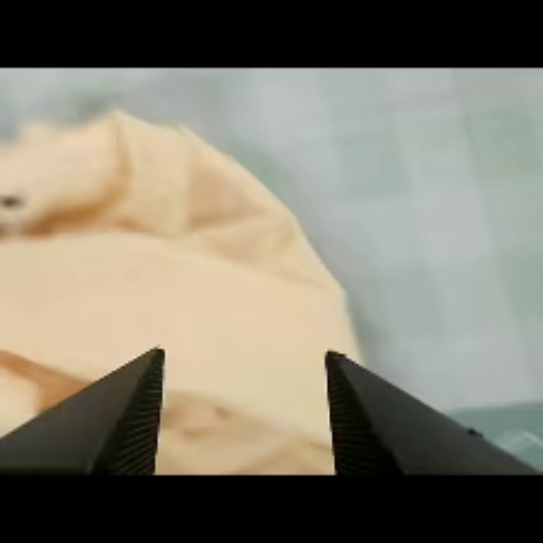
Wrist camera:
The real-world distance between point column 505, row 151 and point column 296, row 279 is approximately 6 inches.
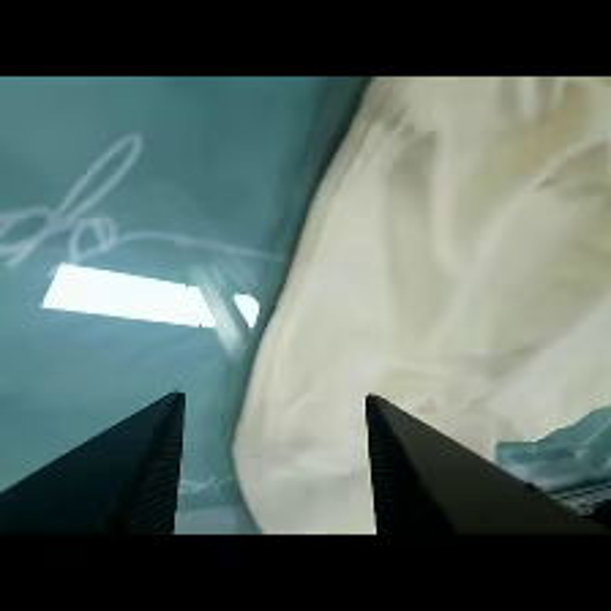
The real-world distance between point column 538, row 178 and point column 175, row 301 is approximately 6 inches.
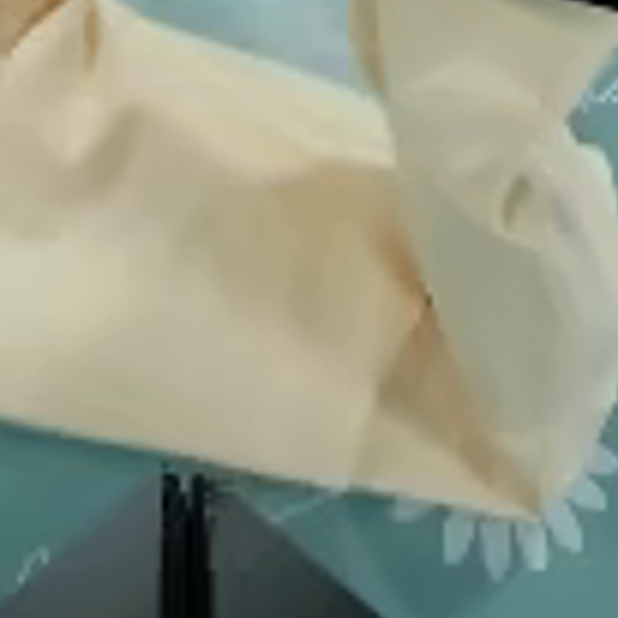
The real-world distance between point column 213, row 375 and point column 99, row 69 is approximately 5 inches.
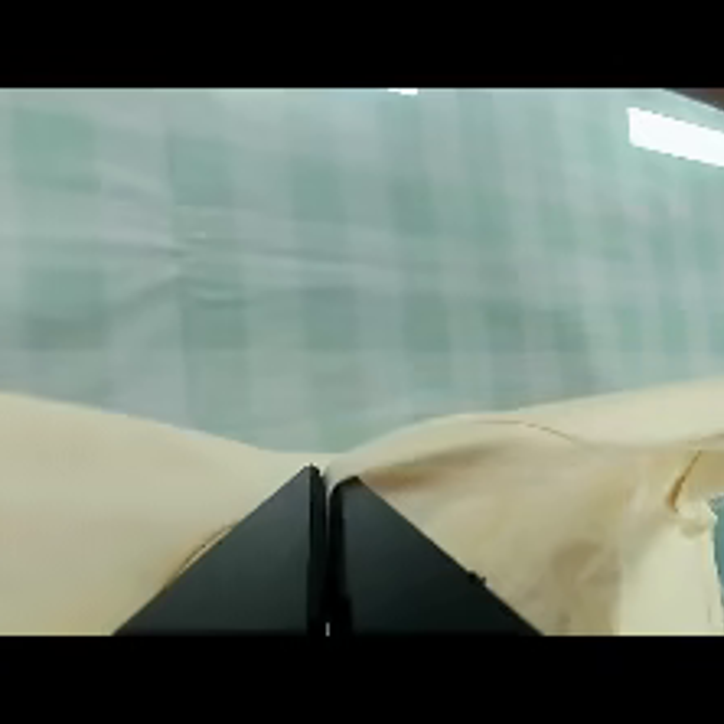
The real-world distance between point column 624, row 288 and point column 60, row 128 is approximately 17 inches.
